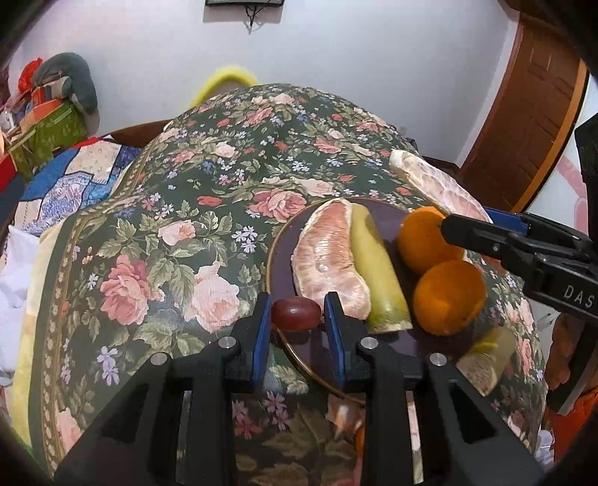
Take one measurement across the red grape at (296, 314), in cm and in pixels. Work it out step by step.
True size ≈ 2.0 cm
Endpoints: (296, 296), (296, 332)
Size in the image = 332 − 296 = 36 px
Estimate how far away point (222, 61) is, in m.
0.91
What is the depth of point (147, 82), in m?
0.84
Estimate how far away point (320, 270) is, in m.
0.15
